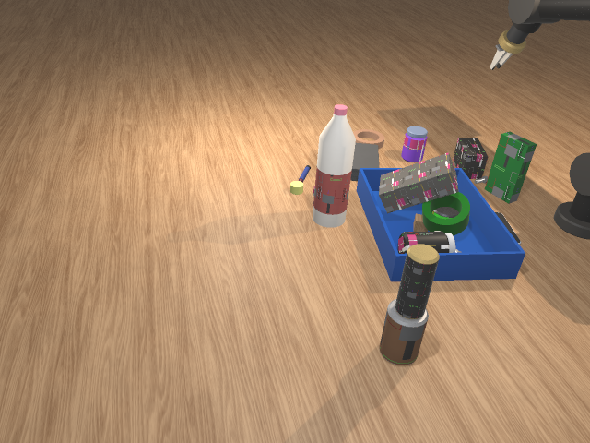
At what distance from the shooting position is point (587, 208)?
1325 millimetres

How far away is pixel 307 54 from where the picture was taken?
2.566 metres

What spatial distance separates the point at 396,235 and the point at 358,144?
448 millimetres

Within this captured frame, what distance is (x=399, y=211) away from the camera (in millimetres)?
1398

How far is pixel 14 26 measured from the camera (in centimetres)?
271.2

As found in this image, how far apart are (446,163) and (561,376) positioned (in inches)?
21.02

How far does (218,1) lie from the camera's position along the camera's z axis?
347.8cm

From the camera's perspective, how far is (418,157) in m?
1.637

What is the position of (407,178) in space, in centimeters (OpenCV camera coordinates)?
(28.3, -10.7, 127.7)

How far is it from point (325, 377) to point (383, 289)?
282 mm

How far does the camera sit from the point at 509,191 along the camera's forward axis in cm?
145.5

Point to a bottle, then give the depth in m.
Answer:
[334, 170], 1.228 m

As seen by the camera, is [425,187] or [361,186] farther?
[361,186]

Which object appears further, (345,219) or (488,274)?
(345,219)

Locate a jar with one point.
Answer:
(414, 144)

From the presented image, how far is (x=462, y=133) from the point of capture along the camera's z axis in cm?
186.5

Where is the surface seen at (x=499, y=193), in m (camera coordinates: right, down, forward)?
(0.595, -0.082, 1.487)

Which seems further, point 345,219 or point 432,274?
point 345,219

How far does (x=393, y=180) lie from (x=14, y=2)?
117.41 inches
